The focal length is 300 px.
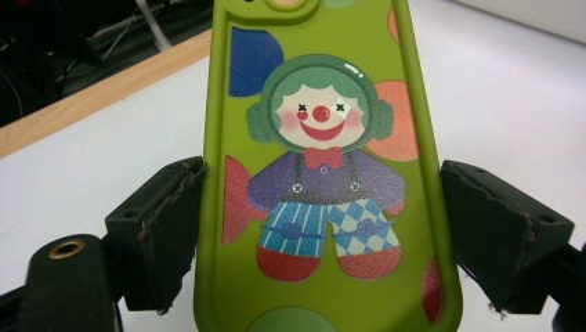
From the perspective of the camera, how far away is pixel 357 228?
0.084 meters

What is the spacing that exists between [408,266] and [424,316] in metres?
0.013

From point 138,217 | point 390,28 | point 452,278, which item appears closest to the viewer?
point 138,217

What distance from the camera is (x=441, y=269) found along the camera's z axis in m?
0.084

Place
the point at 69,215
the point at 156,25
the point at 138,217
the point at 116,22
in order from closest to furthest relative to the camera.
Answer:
the point at 138,217, the point at 69,215, the point at 156,25, the point at 116,22

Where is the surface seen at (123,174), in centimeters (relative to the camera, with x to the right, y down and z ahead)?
(-15.2, 0.8, 26.9)

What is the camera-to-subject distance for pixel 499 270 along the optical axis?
6.6cm

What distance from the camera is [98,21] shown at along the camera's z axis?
1.757 m

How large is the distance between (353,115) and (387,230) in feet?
0.118

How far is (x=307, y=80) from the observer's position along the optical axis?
97mm

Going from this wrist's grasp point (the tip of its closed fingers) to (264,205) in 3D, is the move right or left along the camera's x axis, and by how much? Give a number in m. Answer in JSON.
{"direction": "left", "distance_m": 0.018}

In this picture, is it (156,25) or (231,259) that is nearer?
(231,259)

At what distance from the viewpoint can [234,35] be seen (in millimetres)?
102

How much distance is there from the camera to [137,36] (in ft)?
5.601

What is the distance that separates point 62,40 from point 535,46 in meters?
1.777

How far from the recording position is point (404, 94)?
0.097 m

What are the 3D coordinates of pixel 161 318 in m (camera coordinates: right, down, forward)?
(-0.085, 0.098, 0.192)

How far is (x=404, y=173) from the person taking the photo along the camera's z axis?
9.0cm

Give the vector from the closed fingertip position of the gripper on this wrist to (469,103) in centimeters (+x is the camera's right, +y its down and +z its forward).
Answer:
(14.3, -6.3, 14.5)

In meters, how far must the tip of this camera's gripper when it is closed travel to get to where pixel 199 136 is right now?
0.199

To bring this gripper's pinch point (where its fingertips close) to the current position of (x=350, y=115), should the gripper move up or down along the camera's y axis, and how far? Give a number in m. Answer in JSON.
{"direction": "up", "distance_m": 0.023}

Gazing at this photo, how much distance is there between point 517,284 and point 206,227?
7.4cm

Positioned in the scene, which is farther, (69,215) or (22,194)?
(22,194)

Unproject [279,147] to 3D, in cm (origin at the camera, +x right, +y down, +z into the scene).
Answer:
(-0.4, -0.6, 9.1)

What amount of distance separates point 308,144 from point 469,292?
0.153 metres

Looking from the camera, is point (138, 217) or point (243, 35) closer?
point (138, 217)

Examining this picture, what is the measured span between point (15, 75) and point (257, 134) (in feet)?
4.972
